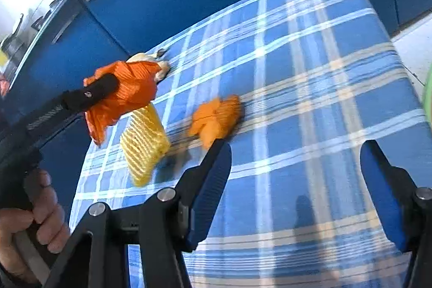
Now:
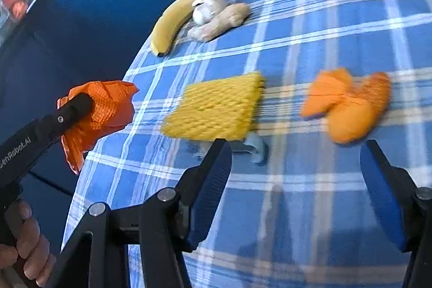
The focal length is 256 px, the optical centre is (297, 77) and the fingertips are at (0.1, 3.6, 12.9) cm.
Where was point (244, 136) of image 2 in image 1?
[161, 157]
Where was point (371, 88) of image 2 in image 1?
[219, 109]
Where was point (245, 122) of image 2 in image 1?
[161, 148]
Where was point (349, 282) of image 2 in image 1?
[219, 249]
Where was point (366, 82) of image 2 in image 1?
[219, 105]
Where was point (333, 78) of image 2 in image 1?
[207, 106]
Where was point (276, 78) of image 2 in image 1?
[182, 113]
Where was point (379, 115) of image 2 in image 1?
[230, 127]
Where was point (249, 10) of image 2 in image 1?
[169, 65]
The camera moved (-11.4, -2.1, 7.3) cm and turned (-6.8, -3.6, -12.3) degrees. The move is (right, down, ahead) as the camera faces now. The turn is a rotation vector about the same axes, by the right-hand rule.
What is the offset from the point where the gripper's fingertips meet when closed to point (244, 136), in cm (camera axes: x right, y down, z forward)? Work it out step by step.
Match in image 1: (161, 157)
Lens distortion: too large to triangulate
Depth ≈ 18.8 cm
Right of the camera ≈ -4.0 cm
Down from the camera ≈ 4.5 cm
From the fingertips = (right, down, depth) − fingertips = (-4.0, 4.5, 18.8) − (0.1, 3.6, 12.9) = (-4.1, 0.9, 5.9) cm
Is that point where the fingertips would close? no
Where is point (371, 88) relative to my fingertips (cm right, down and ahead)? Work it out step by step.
Match in image 1: (219, 109)
Lens distortion: small
Without the rotation = (219, 109) rotated by (6.8, 3.6, 12.3) degrees = (235, 63)
Shift in x = 235 − 371 = -136 px
Pixels from centre = 235 − 297 = -62 px
Depth = (focal length × move right − pixels from centre × move ahead) / shift = (256 × (-11.4) − (-62) × 7.3) / (-136) = (-2918.4 − (-452.6)) / (-136) = -2465.8 / (-136) = 18.1 cm
Right of the camera = (x − centre x) × depth / focal length = (371 − 297) × 18.1 / 256 = 5.2 cm
Down from the camera = (y − centre y) × depth / focal length = (88 − 77) × 18.1 / 256 = 0.8 cm
From the fingertips = (right, down, depth) − fingertips = (5.2, 0.8, 18.1) − (0.1, 3.6, 12.9) = (5.1, -2.8, 5.2) cm
Is that point where the fingertips would close? no
